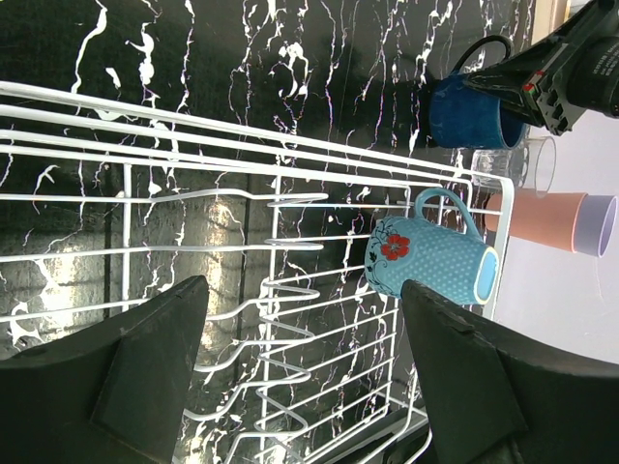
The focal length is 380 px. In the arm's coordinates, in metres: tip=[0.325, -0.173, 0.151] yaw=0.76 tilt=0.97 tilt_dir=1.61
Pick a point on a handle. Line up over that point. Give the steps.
Handle: at (430, 192)
Spot straight below the gripper: (159, 231)
Error right in the picture ≈ 0.265 m
Error up in the picture ≈ 0.016 m
Picture right, in the arm's axes = (cos(yaw), sin(yaw)) = (cos(0.76), sin(0.76)) = (0.725, 0.689)
Picture up, in the arm's axes = (-sin(yaw), cos(yaw)) = (-0.689, 0.725)
Move = error right × picture right + error up × picture up = 0.265 × (0.725, 0.689) + 0.016 × (-0.689, 0.725) = (0.181, 0.194) m
New position = tip + move = (0.325, -0.173) + (0.181, 0.194) = (0.506, 0.021) m
Length of the move = √(0.181² + 0.194²) = 0.265 m
Lined up before the move (within 0.02 m)? 0.265 ≥ 0.02, so no
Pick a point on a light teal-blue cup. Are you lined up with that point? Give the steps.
Light teal-blue cup: at (452, 261)
Spot straight below the gripper: (159, 231)
Error right in the picture ≈ 0.210 m
Error up in the picture ≈ -0.036 m
Picture right, in the arm's axes = (cos(yaw), sin(yaw)) = (cos(0.76), sin(0.76)) = (0.725, 0.689)
Picture up, in the arm's axes = (-sin(yaw), cos(yaw)) = (-0.689, 0.725)
Move = error right × picture right + error up × picture up = 0.210 × (0.725, 0.689) + (-0.036) × (-0.689, 0.725) = (0.177, 0.119) m
New position = tip + move = (0.325, -0.173) + (0.177, 0.119) = (0.502, -0.054) m
Length of the move = √(0.177² + 0.119²) = 0.213 m
Lined up (within 0.02 m)? 0.213 ≥ 0.02, so no
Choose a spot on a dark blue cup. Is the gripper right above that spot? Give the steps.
Dark blue cup: at (469, 118)
Spot straight below the gripper: (159, 231)
Error right in the picture ≈ 0.317 m
Error up in the picture ≈ 0.094 m
Picture right, in the arm's axes = (cos(yaw), sin(yaw)) = (cos(0.76), sin(0.76)) = (0.725, 0.689)
Picture up, in the arm's axes = (-sin(yaw), cos(yaw)) = (-0.689, 0.725)
Move = error right × picture right + error up × picture up = 0.317 × (0.725, 0.689) + 0.094 × (-0.689, 0.725) = (0.165, 0.287) m
New position = tip + move = (0.325, -0.173) + (0.165, 0.287) = (0.490, 0.114) m
Length of the move = √(0.165² + 0.287²) = 0.331 m
Lined up (within 0.02 m)? 0.331 ≥ 0.02, so no
